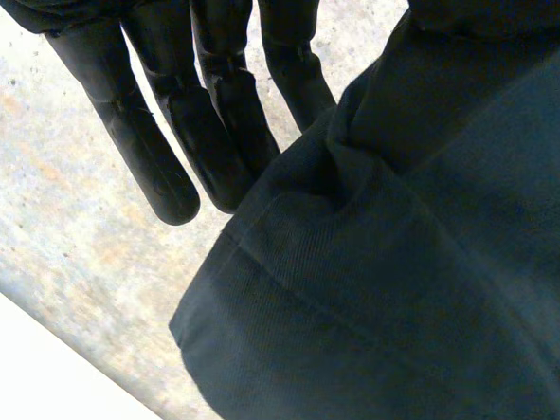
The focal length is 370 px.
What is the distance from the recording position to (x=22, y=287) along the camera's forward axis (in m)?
0.676

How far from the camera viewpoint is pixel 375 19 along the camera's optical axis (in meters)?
0.800

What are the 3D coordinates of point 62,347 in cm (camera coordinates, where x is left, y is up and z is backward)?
(40.7, -25.7, -67.6)

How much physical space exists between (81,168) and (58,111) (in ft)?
0.363

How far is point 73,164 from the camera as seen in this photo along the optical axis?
0.686 metres

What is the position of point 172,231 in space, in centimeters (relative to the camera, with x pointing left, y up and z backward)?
(21.0, -4.3, -72.6)

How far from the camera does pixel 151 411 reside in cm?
71.4

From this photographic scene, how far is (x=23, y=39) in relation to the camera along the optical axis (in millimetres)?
664

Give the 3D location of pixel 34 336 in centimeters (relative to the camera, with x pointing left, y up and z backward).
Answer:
(44.6, -23.0, -65.9)

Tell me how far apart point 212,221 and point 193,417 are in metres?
0.403

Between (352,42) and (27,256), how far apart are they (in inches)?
30.35

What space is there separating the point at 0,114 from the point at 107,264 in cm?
33.1

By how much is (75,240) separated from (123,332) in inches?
7.89

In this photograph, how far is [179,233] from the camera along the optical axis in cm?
72.9

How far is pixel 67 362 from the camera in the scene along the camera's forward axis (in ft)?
2.188

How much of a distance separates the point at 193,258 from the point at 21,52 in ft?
1.600

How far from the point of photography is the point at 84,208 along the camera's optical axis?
693mm

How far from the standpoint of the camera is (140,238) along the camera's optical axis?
715 millimetres
